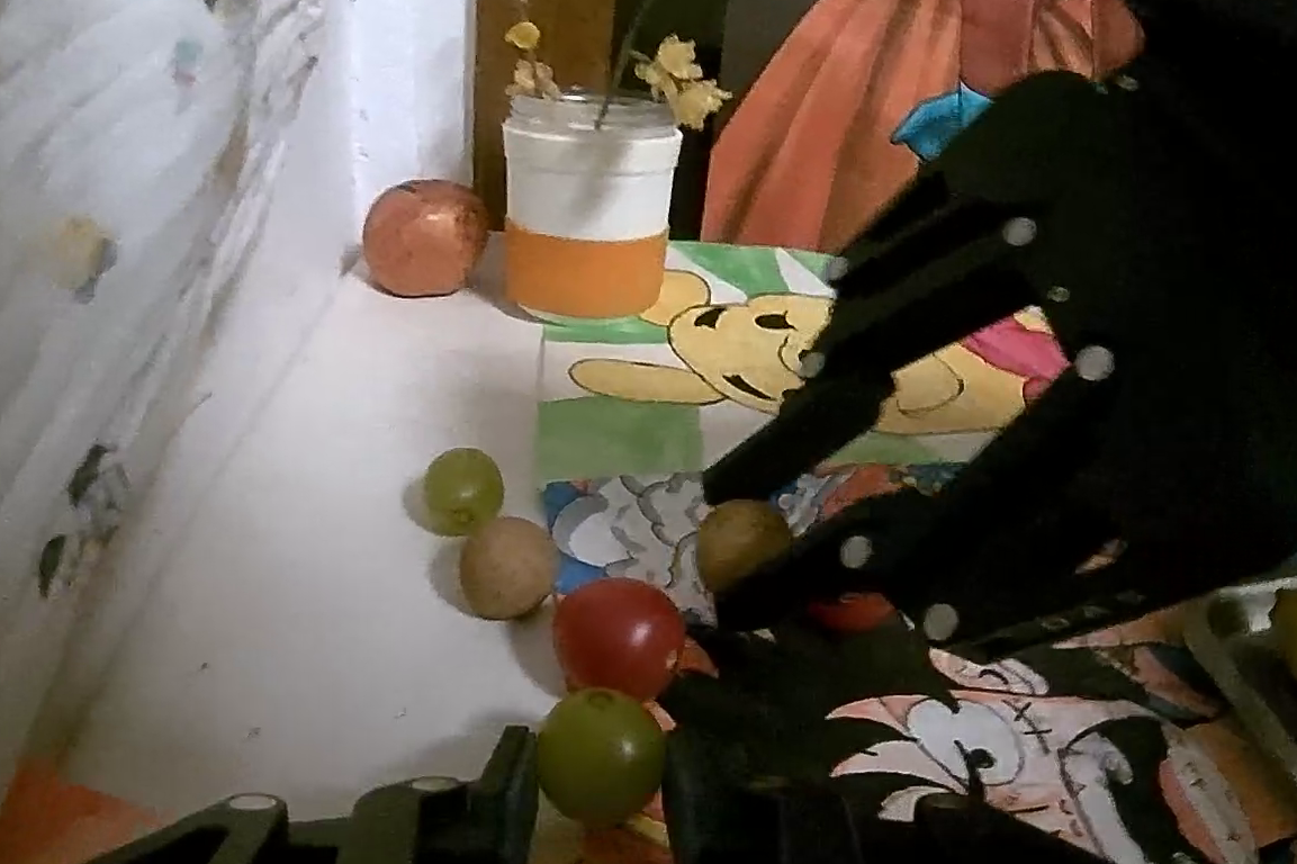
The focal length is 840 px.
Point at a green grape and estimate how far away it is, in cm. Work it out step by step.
Pixel: (462, 485)
Edge pixels: (424, 499), (502, 481)
Apparent size = sqrt((502 - 424)^2 + (499 - 481)^2) = 80 px
True size: about 2.4 cm
Depth = focal length * true size / apparent size = 840 * 2.4 / 80 = 25.2 cm
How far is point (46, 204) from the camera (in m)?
0.127
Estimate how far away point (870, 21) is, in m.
0.559
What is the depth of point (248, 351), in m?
0.293
